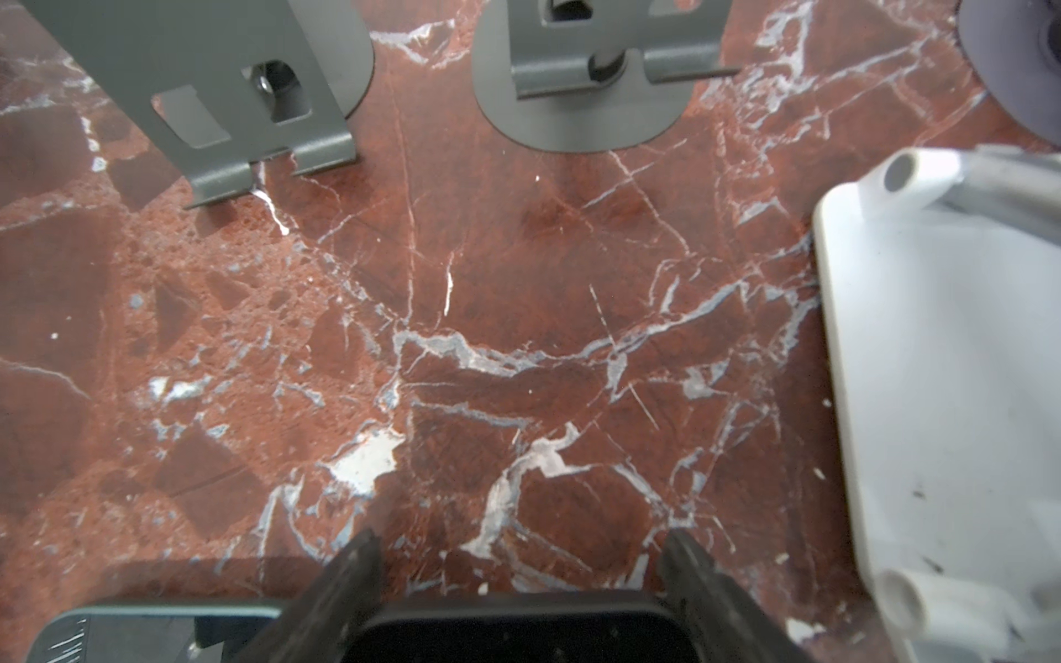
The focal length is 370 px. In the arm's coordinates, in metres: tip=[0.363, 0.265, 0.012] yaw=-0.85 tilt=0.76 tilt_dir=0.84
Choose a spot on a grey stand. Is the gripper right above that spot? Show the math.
Grey stand: pixel (517, 67)
Spot straight below the gripper: (514, 542)
Error right in the picture ≈ 0.005 m
Error up in the picture ≈ 0.113 m
Picture right, in the arm's axes = (cos(yaw), sin(yaw)) = (cos(-0.85), sin(-0.85)) = (0.660, -0.751)
Picture up, in the arm's axes = (-sin(yaw), cos(yaw)) = (0.751, 0.660)
Move = error right × picture right + error up × picture up = 0.005 × (0.660, -0.751) + 0.113 × (0.751, 0.660) = (0.088, 0.071) m
Goal = tip + move = (0.363, 0.265) + (0.088, 0.071) = (0.451, 0.336) m
Distance to move = √(0.088² + 0.071²) = 0.113 m
Lined up (within 0.02 m)? 0.113 ≥ 0.02, so no
